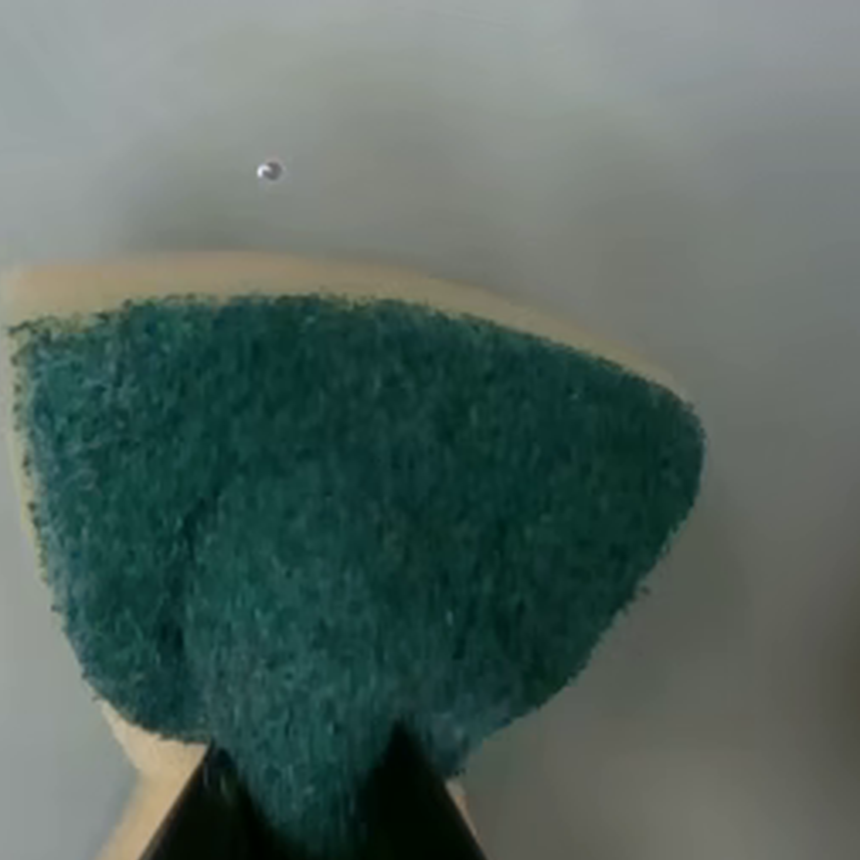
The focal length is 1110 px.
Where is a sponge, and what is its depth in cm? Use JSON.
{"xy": [362, 474], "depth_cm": 9.3}
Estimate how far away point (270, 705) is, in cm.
9.0
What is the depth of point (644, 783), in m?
0.124
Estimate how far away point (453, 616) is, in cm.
9.4
